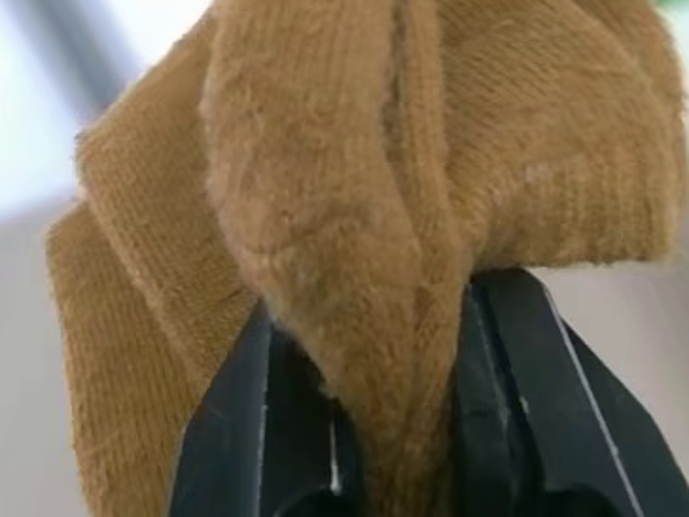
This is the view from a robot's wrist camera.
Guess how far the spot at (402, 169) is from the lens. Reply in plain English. 69 millimetres, roughly.
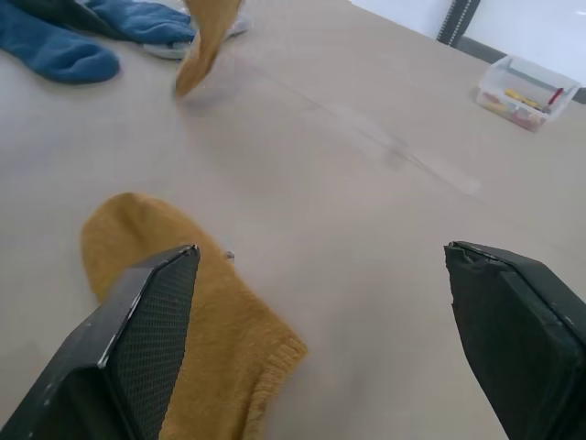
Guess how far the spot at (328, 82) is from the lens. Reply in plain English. 427 millimetres, roughly.
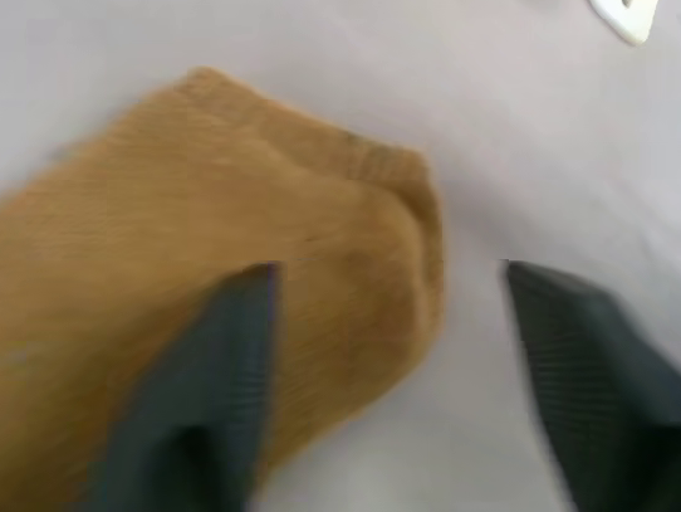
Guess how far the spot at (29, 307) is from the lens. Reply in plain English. 87 millimetres, roughly.
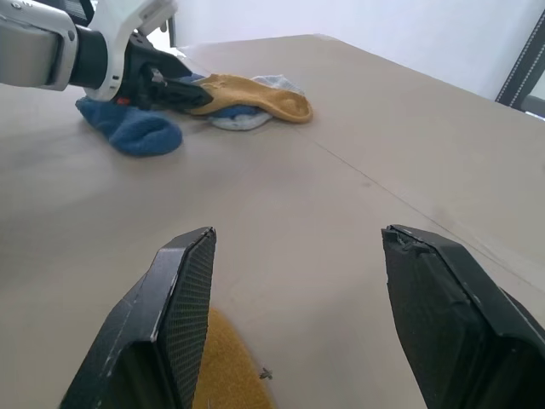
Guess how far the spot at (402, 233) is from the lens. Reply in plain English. 91 millimetres, roughly.
